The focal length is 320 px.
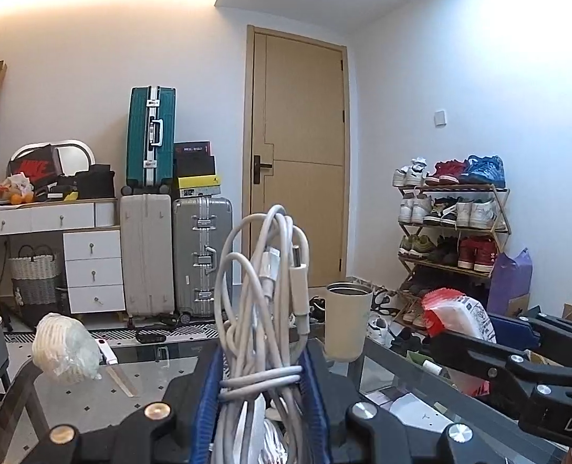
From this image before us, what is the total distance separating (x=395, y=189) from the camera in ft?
7.413

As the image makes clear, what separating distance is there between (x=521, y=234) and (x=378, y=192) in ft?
4.075

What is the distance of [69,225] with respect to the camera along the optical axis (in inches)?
57.37

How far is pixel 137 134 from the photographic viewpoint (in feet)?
5.259

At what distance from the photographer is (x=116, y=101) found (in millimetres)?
1881

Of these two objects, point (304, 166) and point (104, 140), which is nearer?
point (104, 140)

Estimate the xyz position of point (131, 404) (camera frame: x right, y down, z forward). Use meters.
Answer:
(-0.208, 0.231, 0.355)

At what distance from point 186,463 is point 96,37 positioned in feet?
8.597

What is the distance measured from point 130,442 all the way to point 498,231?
170.2 cm

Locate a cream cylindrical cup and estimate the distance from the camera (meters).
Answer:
(346, 322), 0.511 meters

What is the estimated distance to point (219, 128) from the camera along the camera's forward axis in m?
2.205

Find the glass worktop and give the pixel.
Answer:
(137, 390)

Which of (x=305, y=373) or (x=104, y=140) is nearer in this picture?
(x=305, y=373)

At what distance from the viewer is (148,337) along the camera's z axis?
1.479m

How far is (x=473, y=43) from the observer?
1471 millimetres

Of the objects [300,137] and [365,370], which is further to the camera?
[300,137]

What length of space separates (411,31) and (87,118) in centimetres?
237.3

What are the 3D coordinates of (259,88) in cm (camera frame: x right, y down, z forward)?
(-18.6, -110.5, 229.2)

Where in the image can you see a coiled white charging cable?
[263, 364]

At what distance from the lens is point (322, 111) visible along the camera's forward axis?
8.288 ft
